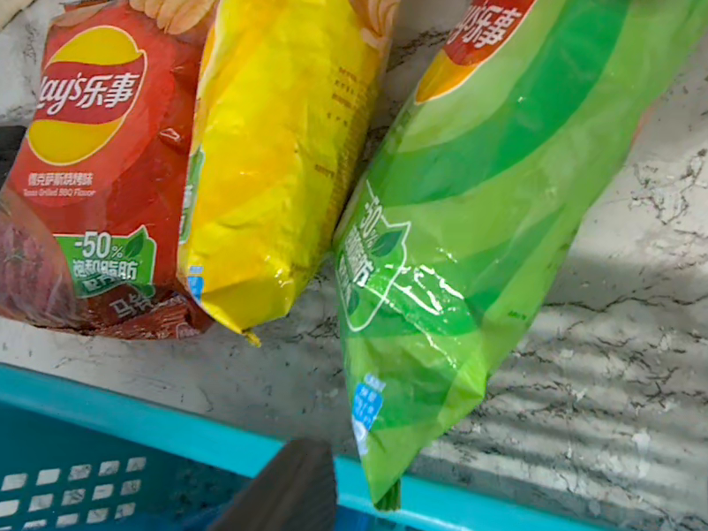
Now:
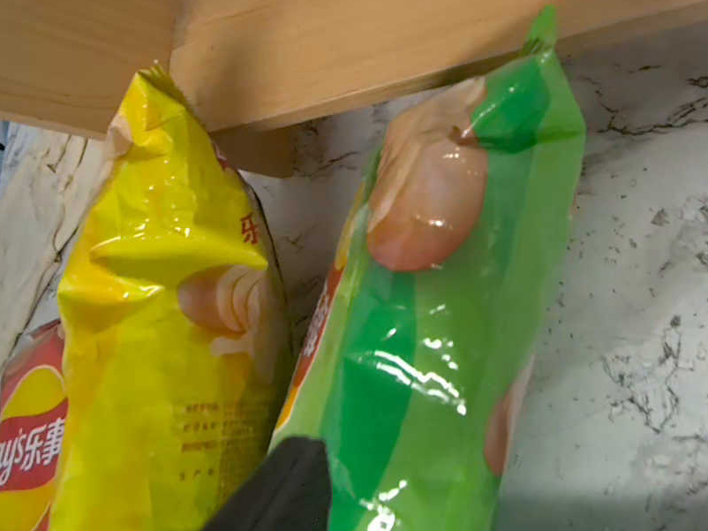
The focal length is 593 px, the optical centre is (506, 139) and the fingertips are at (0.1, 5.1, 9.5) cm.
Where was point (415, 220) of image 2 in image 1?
out of view
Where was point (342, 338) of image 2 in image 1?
[554, 23]
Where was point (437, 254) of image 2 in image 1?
out of view
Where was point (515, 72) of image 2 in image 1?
out of view
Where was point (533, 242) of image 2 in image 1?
out of view
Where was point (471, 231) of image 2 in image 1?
out of view
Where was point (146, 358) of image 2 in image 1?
[315, 18]
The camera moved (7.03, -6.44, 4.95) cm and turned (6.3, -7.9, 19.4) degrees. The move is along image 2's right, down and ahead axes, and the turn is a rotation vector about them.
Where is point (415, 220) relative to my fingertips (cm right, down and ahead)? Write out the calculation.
Match in image 1: out of view, so can't triangulate
Estimated depth ~ 12.9 cm
Right of the camera ~ -2.0 cm
Down from the camera ~ 1.6 cm
From the fingertips = (right, down, depth) - fingertips = (-2.0, 1.6, 12.9) - (0.1, 5.1, 9.5) = (-2.1, -3.5, 3.4) cm
Between the fingers? no
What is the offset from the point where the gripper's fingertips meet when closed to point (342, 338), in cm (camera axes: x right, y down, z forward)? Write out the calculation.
Match in image 1: (554, 23)
Lens distortion: small, but non-square pixels can throw off triangulation
Estimated depth ~ 13.8 cm
Right of the camera ~ -3.8 cm
Down from the camera ~ 4.3 cm
From the fingertips = (right, down, depth) - fingertips = (-3.8, 4.3, 13.8) - (0.1, 5.1, 9.5) = (-3.9, -0.8, 4.3) cm
Between the fingers? no
